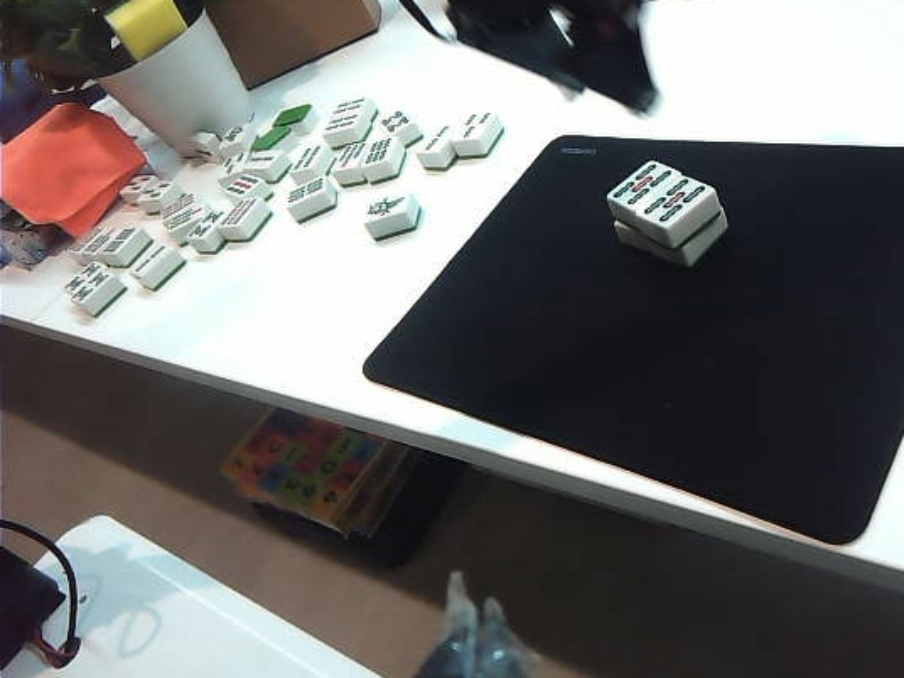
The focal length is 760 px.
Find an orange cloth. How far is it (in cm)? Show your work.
Pixel: (73, 161)
Edges: (26, 215), (104, 116)
Span in pixels = √((104 - 26)² + (215 - 116)²) = 126 px
Actual span ≈ 16.2 cm
Distance = focal length · actual span / span in pixels = 760 · 16.2 / 126 = 97.7 cm
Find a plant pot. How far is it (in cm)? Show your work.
Pixel: (186, 91)
Edges: (142, 119), (232, 61)
Span in pixels = √((232 - 142)² + (119 - 61)²) = 107 px
Actual span ≈ 13.0 cm
Distance = focal length · actual span / span in pixels = 760 · 13.0 / 107 = 92.3 cm
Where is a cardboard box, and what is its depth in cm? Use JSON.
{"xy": [301, 0], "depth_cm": 103.0}
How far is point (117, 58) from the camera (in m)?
0.93
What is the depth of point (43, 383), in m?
2.25
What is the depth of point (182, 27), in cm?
91.3
